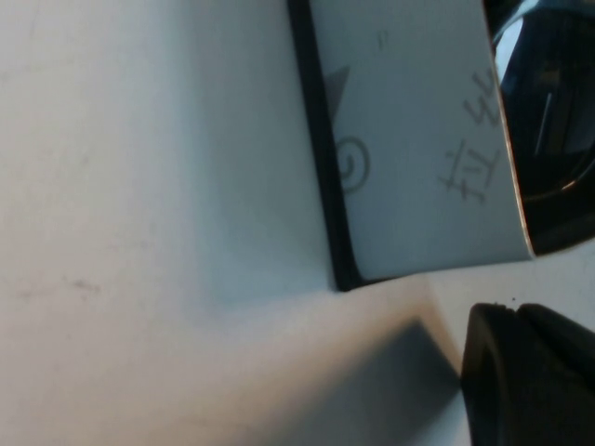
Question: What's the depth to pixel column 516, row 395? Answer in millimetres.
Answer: 78 mm.

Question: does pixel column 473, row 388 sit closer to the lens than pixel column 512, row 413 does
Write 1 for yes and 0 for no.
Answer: 0

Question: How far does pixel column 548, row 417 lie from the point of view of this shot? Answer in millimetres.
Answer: 73 mm.

